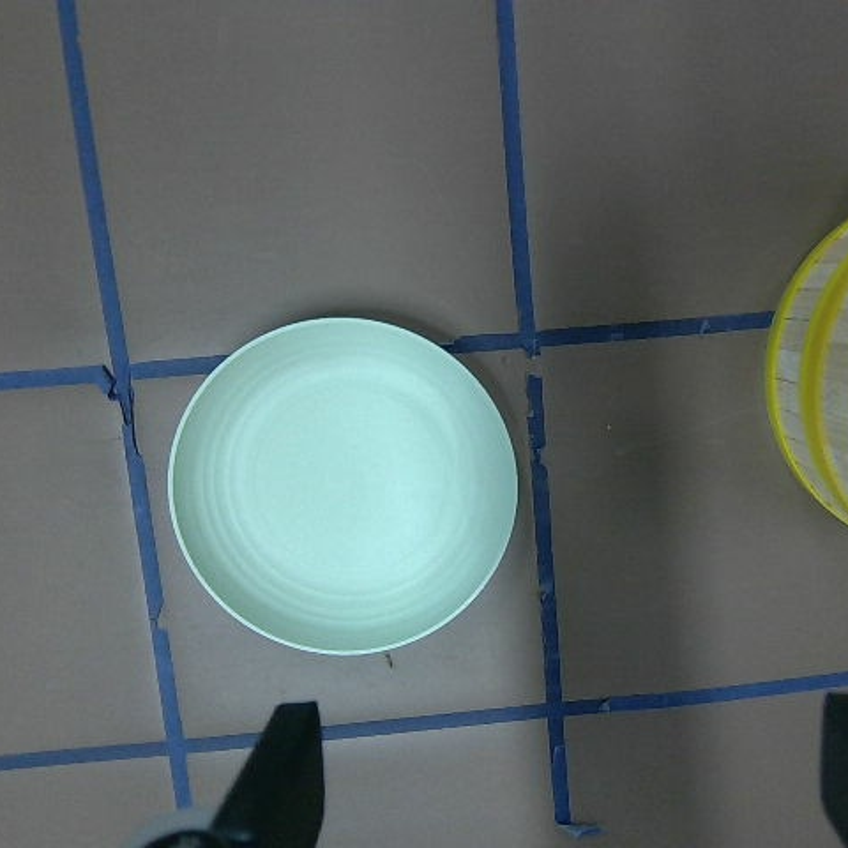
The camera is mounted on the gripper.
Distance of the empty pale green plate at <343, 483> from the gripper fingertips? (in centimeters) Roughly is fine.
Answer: 35 centimeters
